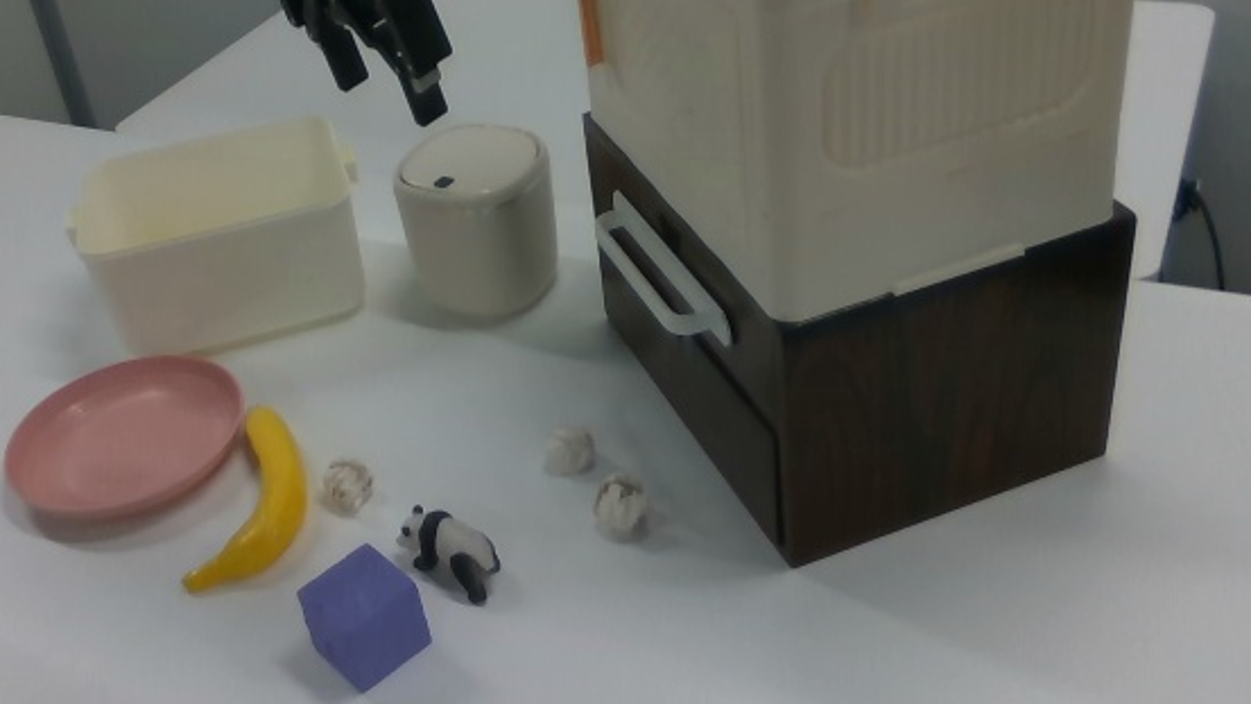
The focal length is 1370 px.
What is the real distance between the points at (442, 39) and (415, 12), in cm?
2.4
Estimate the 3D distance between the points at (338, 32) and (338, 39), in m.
0.004
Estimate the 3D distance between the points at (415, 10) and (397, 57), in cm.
3.7
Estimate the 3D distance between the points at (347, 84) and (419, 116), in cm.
9.3
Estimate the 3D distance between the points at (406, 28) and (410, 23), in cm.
0.4
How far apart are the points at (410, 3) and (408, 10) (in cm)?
0.6
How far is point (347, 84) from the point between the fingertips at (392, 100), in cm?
4.4
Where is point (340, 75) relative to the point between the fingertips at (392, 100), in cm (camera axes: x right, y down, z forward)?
-3.6, -1.9, 2.1
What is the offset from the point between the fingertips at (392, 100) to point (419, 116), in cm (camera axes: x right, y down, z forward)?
2.1, 1.5, -4.4
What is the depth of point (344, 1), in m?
0.807
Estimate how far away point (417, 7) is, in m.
0.783
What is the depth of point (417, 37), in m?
0.816
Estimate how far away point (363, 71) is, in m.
0.909
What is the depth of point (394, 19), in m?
0.778
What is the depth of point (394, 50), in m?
0.808
